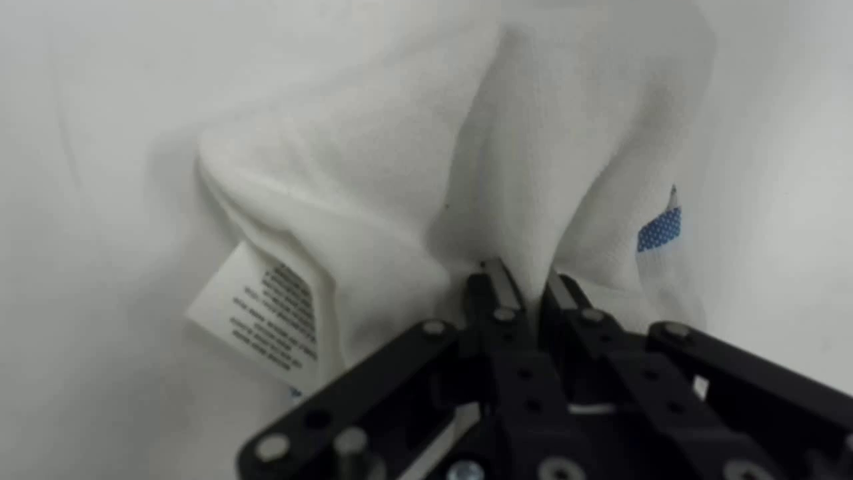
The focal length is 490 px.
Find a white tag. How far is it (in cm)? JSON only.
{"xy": [253, 305], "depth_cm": 16.4}
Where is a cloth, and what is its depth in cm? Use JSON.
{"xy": [478, 147], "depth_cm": 15.6}
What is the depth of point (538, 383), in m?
0.10
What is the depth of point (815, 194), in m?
0.20
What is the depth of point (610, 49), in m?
0.15
